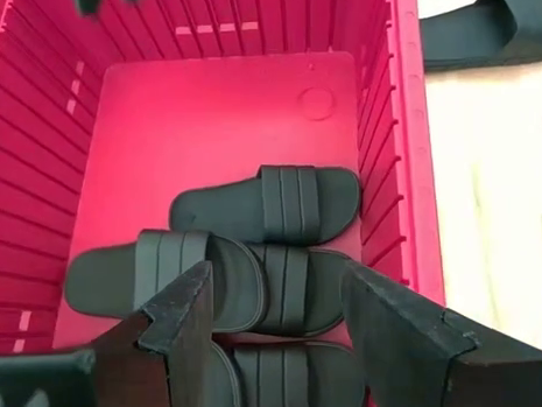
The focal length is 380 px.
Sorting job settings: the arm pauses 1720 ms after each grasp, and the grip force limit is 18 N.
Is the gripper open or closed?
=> Open
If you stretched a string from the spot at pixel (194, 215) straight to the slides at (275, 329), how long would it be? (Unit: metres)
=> 0.175 metres
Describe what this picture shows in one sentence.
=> A gripper's two dark jaws reach into a pinkish-red plastic crate holding several dark slide sandals, with another dark item on a pale surface outside.
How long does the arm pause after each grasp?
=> 1720 ms
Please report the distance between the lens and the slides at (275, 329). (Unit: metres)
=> 0.402 metres
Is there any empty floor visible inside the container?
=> Yes, there is.
